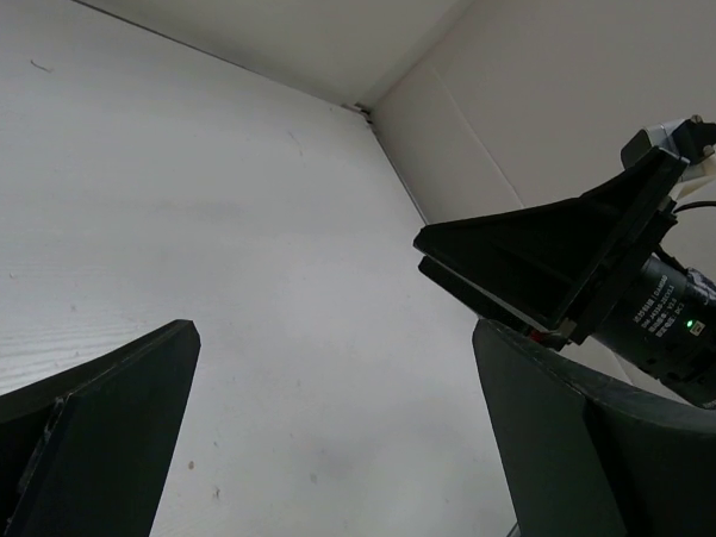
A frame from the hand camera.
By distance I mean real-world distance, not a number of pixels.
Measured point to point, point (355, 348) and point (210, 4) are 477 millimeters apart.
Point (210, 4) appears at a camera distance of 601 millimeters.
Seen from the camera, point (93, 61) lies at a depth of 462 millimeters.
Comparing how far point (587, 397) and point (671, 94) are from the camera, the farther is point (671, 94).
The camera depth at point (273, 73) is 757 millimeters.
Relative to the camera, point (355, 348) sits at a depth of 510 millimeters.
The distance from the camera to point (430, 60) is 906 millimeters.
